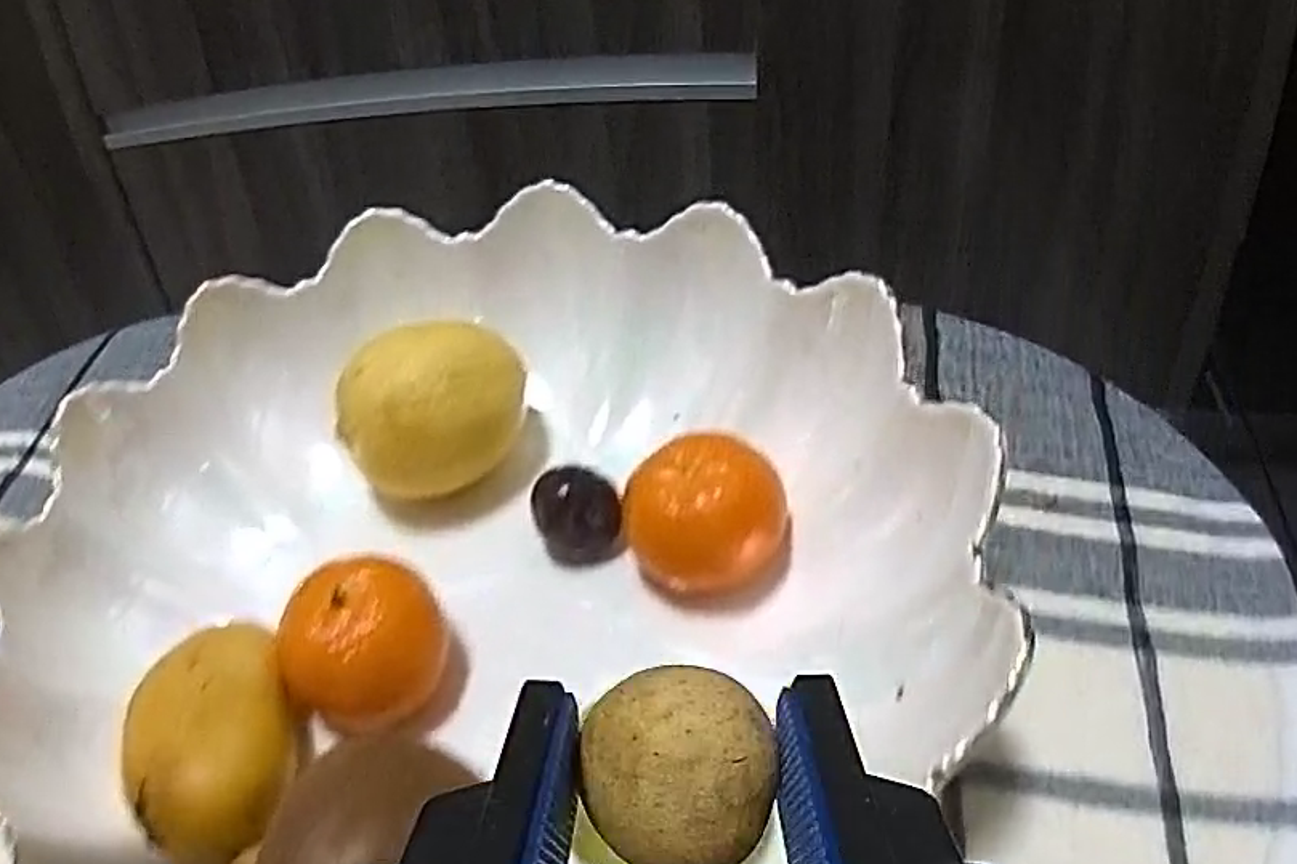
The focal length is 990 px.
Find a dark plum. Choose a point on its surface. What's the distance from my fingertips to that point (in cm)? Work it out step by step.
Where the fingertips would meet: pixel (682, 723), depth ≈ 12.9 cm
Dark plum: pixel (577, 510), depth ≈ 28.8 cm
Forward = object depth - fingertip depth = 28.8 - 12.9 = 15.9 cm
Right of the fingertips ≈ -2.9 cm
Down from the fingertips ≈ -1.9 cm
Straight-line distance = √(forward² + right² + down²) = √(15.9² + (-2.9)² + (-1.9)²) = 16.3 cm
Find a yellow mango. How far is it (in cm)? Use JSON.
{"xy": [206, 755], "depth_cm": 21.7}
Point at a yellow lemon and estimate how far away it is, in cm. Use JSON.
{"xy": [428, 409], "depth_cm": 28.6}
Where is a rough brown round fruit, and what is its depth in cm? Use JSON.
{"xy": [674, 768], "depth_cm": 10.7}
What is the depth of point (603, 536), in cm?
29.2
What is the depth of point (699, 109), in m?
0.72
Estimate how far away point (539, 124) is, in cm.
74.2
